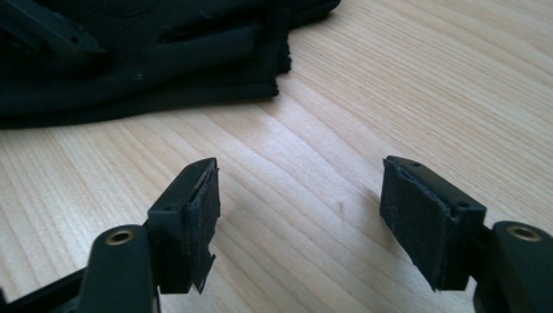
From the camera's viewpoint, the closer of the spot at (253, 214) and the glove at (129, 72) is the spot at (253, 214).
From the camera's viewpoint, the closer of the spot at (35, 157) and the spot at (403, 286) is the spot at (403, 286).
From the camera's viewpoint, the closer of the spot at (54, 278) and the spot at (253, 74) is the spot at (54, 278).
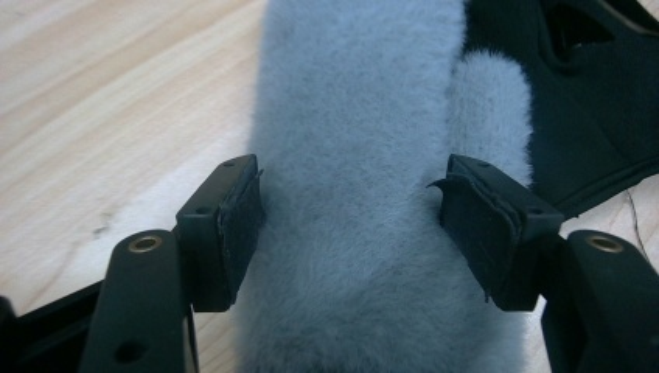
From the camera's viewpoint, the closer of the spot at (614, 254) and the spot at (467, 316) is the spot at (614, 254).
